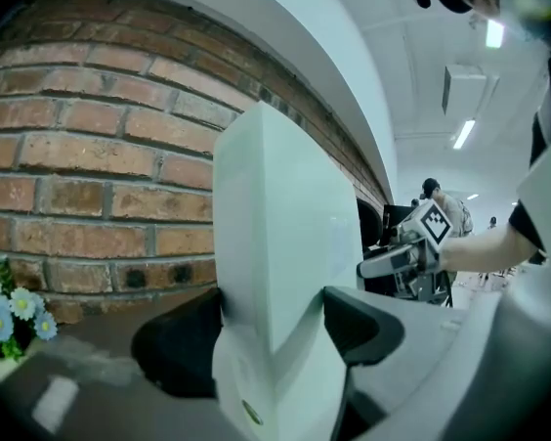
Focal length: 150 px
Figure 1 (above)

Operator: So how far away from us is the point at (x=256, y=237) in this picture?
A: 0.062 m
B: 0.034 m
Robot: A
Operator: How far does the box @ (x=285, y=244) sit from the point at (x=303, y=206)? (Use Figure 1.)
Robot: 0.026 m.
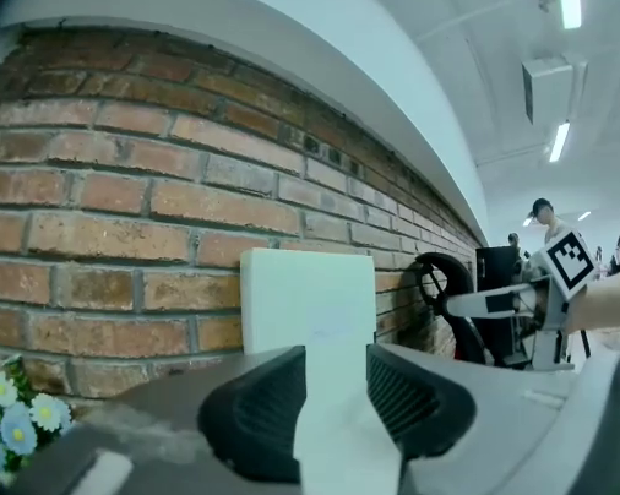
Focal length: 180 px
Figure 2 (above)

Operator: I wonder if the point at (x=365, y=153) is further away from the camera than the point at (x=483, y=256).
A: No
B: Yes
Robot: A
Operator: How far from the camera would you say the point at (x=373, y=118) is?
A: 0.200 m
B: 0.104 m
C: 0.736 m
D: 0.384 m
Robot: D
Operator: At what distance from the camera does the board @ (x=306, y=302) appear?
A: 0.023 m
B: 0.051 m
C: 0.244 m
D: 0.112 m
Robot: C
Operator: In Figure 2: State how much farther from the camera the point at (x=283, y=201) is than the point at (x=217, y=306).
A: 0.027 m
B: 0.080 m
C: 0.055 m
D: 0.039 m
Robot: B
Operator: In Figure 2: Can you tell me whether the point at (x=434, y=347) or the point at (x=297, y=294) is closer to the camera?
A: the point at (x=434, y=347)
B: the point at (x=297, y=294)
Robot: B
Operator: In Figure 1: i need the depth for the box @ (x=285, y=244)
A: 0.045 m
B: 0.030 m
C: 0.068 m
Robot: C
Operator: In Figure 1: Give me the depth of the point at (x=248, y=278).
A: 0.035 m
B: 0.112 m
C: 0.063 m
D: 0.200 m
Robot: C
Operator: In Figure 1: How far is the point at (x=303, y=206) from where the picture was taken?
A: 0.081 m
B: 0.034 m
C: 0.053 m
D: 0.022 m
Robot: A
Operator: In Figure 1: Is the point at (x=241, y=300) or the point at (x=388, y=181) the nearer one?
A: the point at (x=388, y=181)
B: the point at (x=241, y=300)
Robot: B
